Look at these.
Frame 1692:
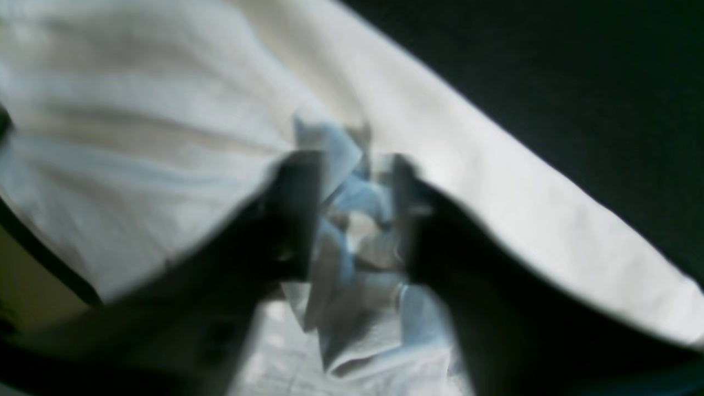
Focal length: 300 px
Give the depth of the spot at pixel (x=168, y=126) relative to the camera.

6.2 inches

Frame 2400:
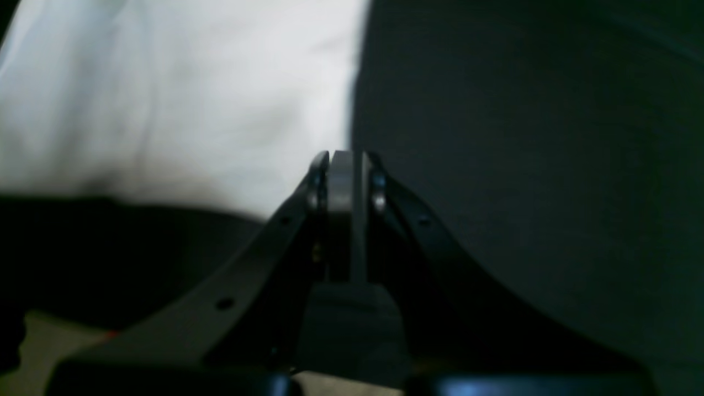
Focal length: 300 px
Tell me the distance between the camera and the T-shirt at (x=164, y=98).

7.6 inches

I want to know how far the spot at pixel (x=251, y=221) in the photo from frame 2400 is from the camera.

8.0 inches

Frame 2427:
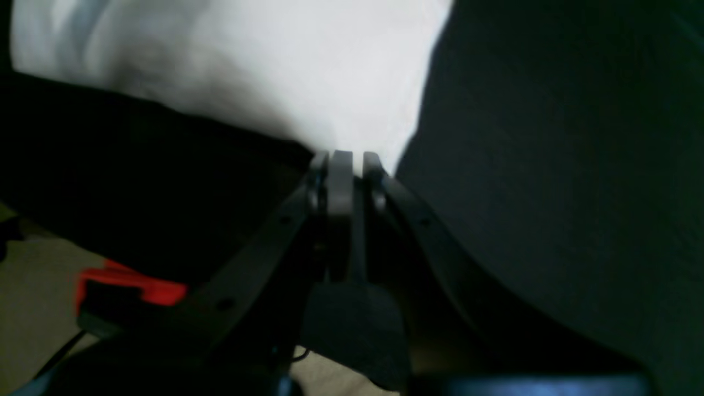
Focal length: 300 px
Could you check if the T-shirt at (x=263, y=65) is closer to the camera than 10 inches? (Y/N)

Y

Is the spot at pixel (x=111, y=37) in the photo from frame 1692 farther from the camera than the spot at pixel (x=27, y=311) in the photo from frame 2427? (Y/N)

N

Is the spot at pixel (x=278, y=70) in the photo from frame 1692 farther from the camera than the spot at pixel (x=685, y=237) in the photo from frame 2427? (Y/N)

N

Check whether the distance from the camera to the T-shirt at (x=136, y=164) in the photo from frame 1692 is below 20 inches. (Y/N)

Y

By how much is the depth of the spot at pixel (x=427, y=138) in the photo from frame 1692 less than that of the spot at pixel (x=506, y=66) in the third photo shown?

1.1 inches

